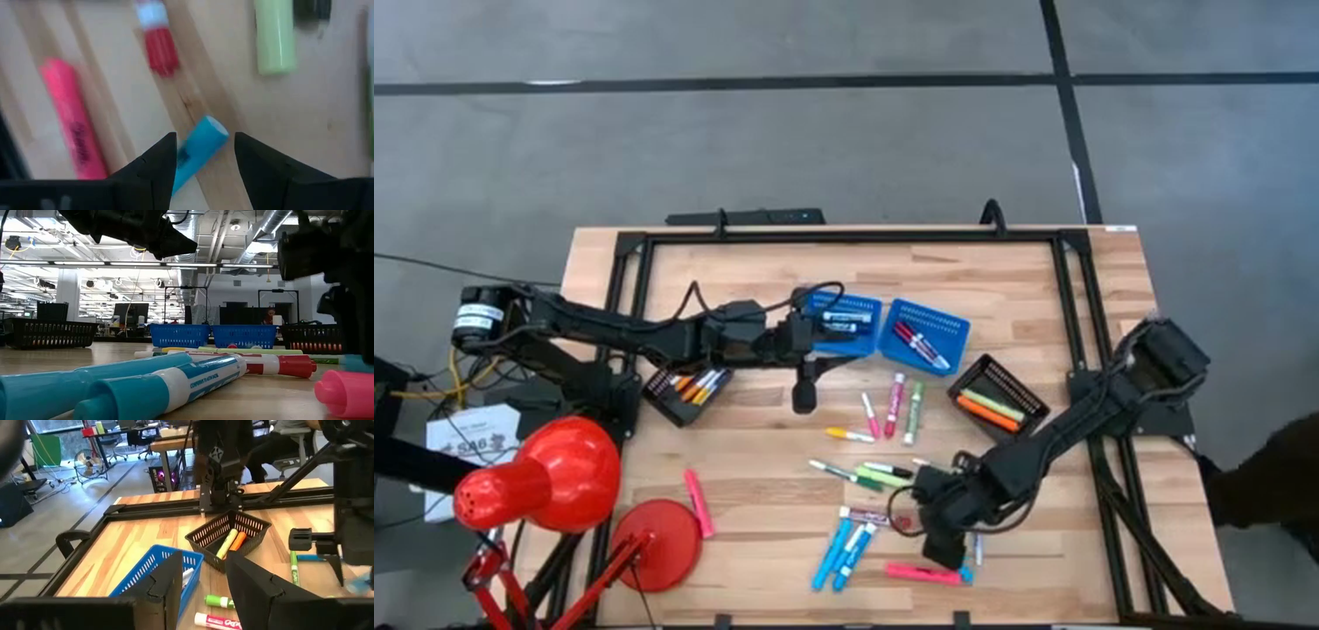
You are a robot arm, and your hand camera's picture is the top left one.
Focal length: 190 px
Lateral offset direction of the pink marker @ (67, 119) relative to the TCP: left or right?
For the pink marker @ (67, 119), it's left.
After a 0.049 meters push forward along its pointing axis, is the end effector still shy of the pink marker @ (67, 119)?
no
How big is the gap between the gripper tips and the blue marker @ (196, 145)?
About 8 millimeters straight-line.
